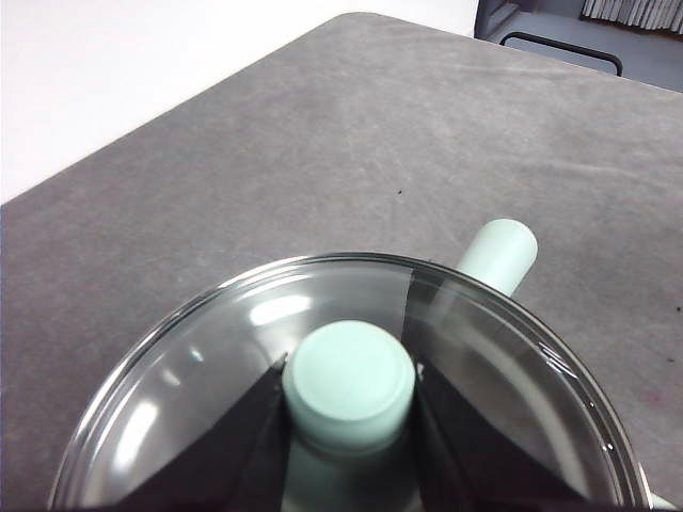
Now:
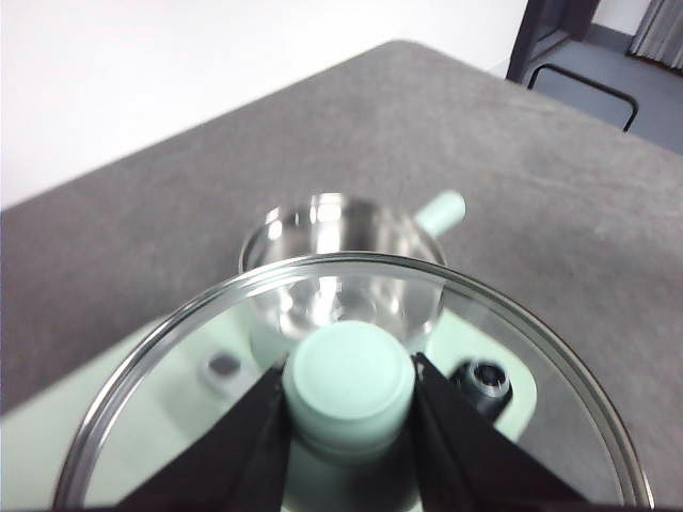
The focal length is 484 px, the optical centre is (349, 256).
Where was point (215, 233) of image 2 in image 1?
[108, 334]
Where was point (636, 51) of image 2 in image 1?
[590, 14]
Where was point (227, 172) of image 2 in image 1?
[127, 224]
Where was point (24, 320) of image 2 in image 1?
out of view
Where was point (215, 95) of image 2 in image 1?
[100, 112]
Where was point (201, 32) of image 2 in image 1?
[55, 20]
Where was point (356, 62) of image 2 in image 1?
[300, 46]
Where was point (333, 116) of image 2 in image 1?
[279, 120]
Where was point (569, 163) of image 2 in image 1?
[610, 139]
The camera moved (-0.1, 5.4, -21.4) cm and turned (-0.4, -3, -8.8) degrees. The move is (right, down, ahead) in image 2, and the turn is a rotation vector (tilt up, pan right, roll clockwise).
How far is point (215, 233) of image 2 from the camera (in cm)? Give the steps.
Match in image 1: (108, 334)
Lens distortion: small
With the camera's turn undone = (108, 334) rotated by (0.4, 3, 8.8) degrees = (130, 294)
Disparity in x = 130 - 215 = -85 px
Pixels from centre = 130 - 349 = -219 px
Depth = (focal length × move right - pixels from centre × move ahead) / disparity = (484 × (-0.1) - (-219) × (-21.4)) / (-85) = (-48.4 - 4686.6) / (-85) = -4735 / (-85) = 55.7 cm
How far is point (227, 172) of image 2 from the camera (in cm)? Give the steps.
Match in image 1: (127, 224)
Lens distortion: small
With the camera's turn undone = (127, 224) rotated by (0.4, 3, 8.8) degrees = (164, 190)
Disparity in x = 164 - 227 = -63 px
Pixels from centre = 164 - 349 = -185 px
Depth = (focal length × move right - pixels from centre × move ahead) / disparity = (484 × (-0.1) - (-185) × (-21.4)) / (-63) = (-48.4 - 3959) / (-63) = -4007.4 / (-63) = 63.6 cm
